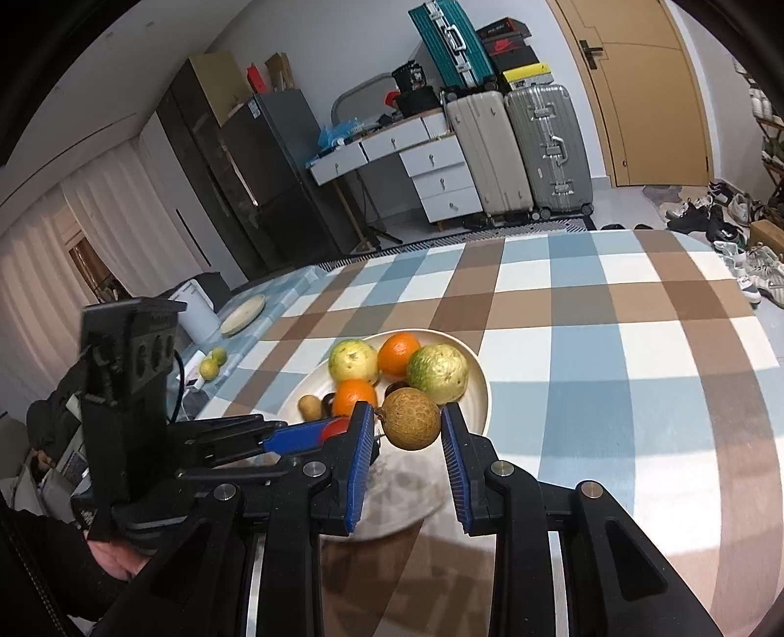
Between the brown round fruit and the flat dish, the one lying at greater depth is the flat dish.
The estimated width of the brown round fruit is 2.8 centimeters.
